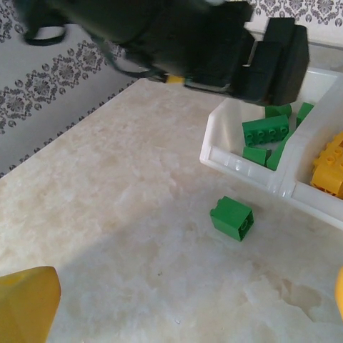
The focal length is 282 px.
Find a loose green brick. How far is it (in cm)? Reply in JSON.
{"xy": [231, 217], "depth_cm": 31.9}
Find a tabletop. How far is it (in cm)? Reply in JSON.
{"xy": [112, 185], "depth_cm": 44.0}
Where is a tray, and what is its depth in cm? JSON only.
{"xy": [238, 162], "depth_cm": 35.3}
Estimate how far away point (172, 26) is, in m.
0.171
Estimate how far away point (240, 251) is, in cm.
32.5
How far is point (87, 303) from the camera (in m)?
0.328
